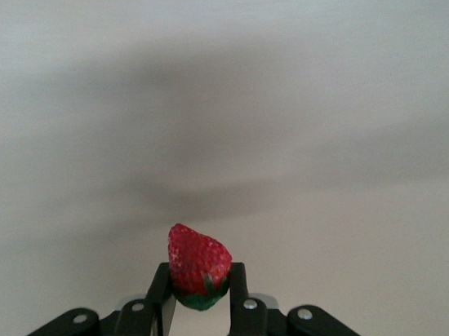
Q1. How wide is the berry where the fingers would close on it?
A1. roughly 2.8 cm

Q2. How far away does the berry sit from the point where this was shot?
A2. roughly 13.3 cm

